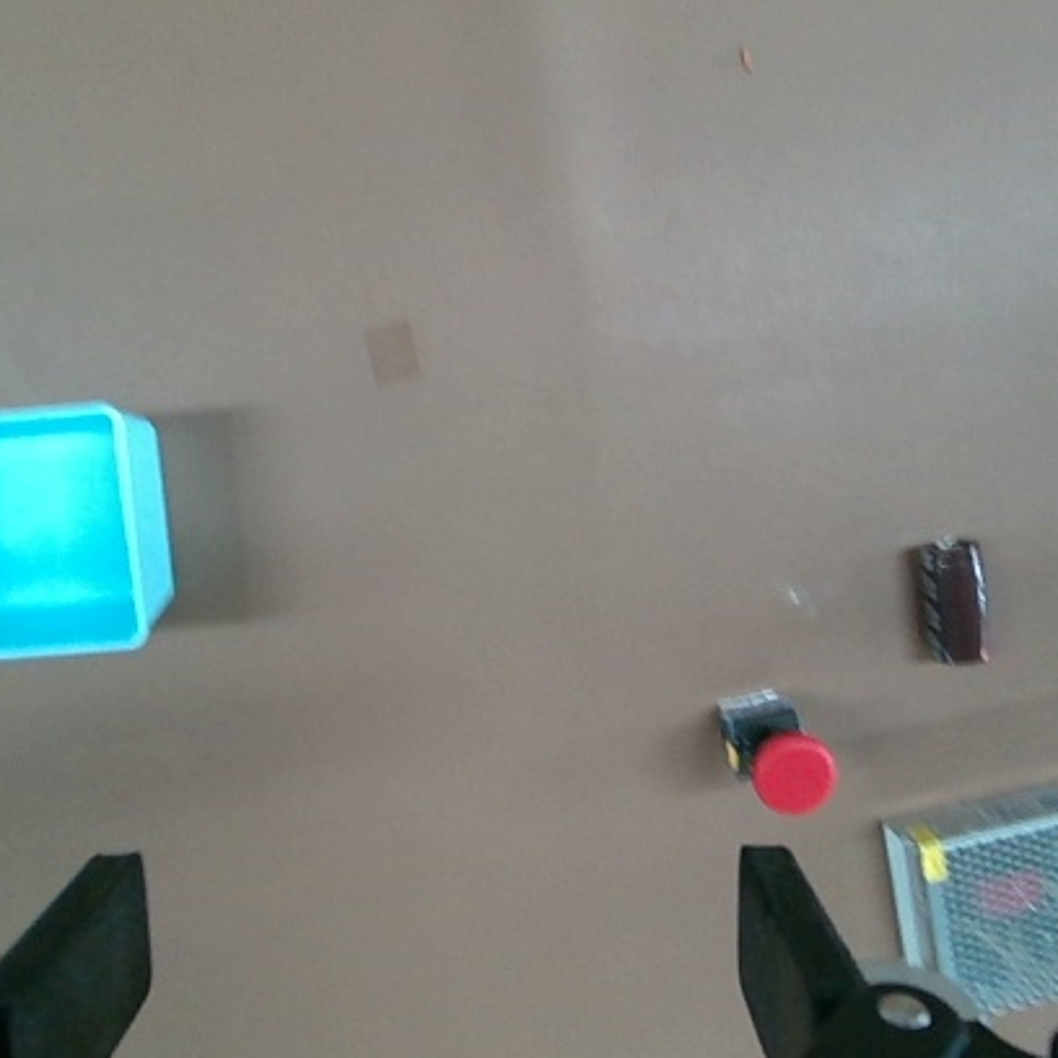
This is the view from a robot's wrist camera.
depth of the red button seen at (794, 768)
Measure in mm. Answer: 464
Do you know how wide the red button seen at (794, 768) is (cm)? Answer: 3.8
